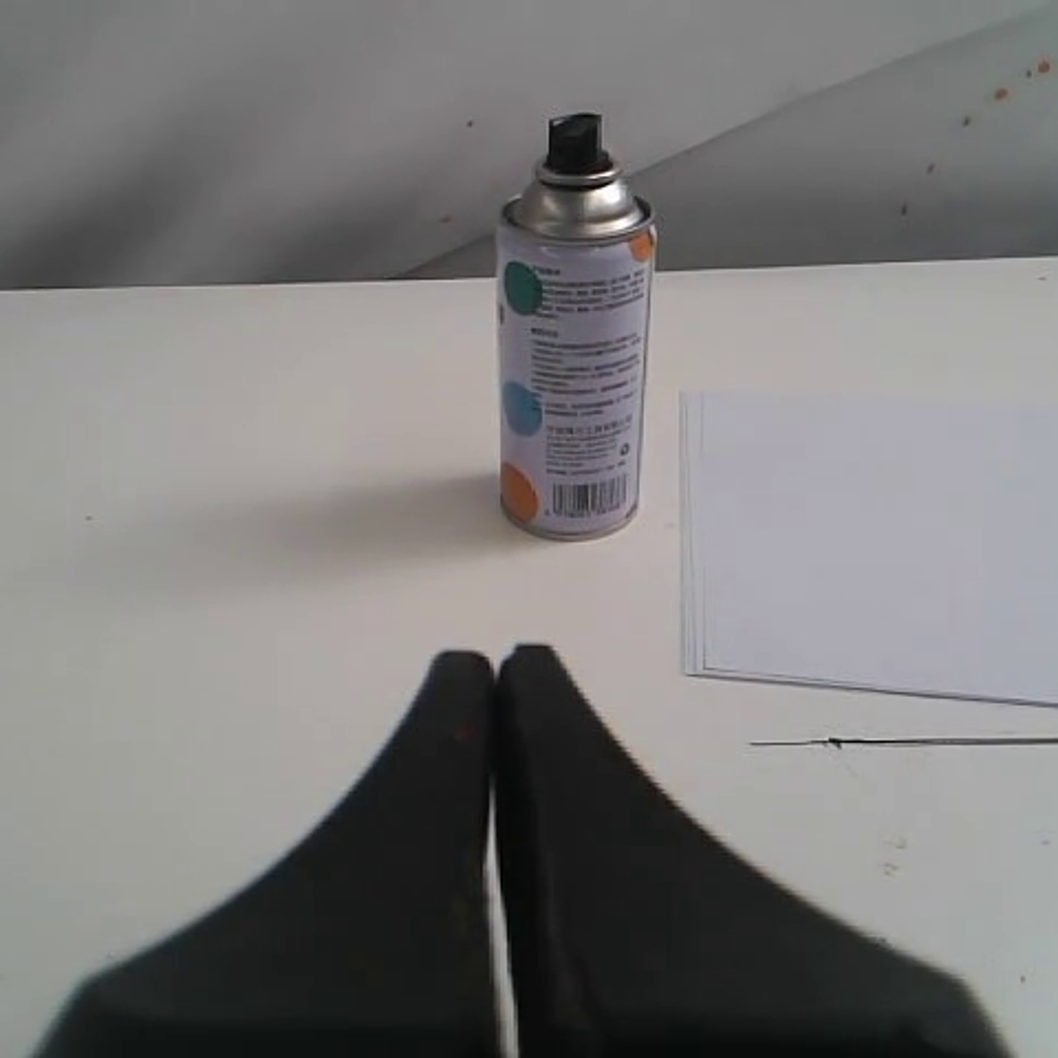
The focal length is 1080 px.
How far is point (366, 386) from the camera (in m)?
0.578
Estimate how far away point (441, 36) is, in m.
0.701
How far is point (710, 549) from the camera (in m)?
0.449
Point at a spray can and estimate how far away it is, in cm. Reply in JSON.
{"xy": [574, 241], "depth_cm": 37.9}
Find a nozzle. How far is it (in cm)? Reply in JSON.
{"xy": [574, 137], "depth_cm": 38.1}
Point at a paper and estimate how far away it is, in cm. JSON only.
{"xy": [990, 552], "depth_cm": 44.1}
